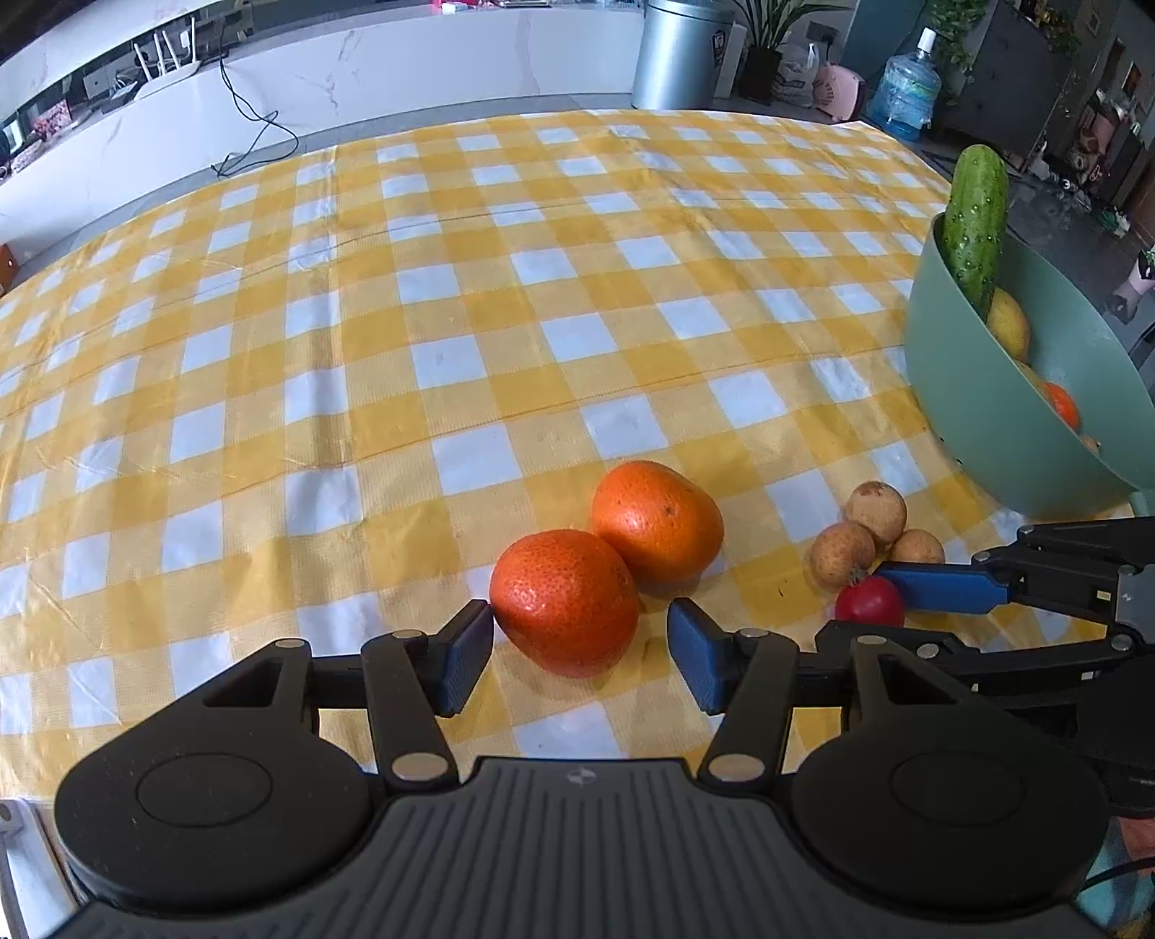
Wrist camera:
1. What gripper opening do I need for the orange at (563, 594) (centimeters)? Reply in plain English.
I'd say 4.4 cm.
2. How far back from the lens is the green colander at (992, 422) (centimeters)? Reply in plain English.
Around 18.6 cm.
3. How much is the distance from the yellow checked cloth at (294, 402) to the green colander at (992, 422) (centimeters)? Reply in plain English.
~30.9 cm
